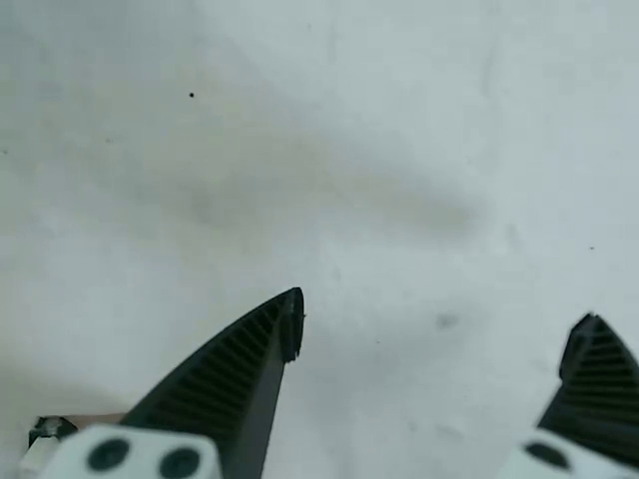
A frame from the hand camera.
Question: Quick one: depth of point (167, 232)? (in centimetres) A rough figure will do.
Answer: roughly 15 centimetres

Question: Next, the distance between point (451, 43) and point (206, 60). (in centimetres) A rough figure will do.
Answer: roughly 7 centimetres

Question: Work out how far point (404, 103) is from the camera's viewpoint. (in centimetres) A rough figure will do.
Answer: roughly 13 centimetres

